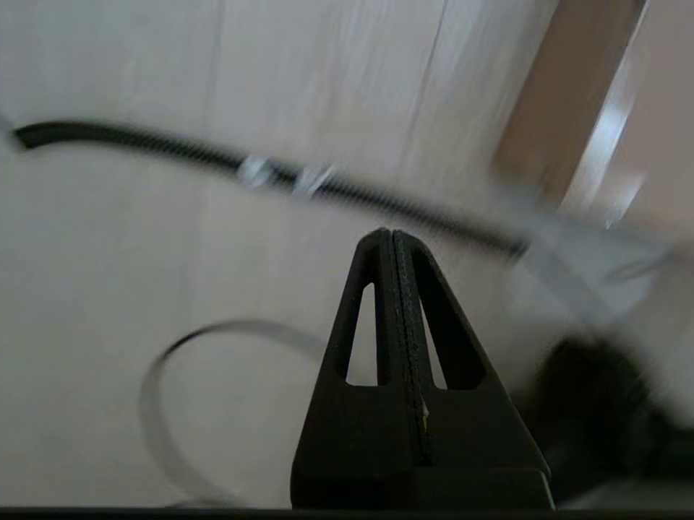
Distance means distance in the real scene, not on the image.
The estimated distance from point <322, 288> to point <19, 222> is 34.2 cm.
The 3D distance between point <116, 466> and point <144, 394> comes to 14.6 cm.
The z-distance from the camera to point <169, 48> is 45.2 cm.
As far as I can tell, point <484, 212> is 53.0 cm from the camera.
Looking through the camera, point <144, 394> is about 62.0 cm away.
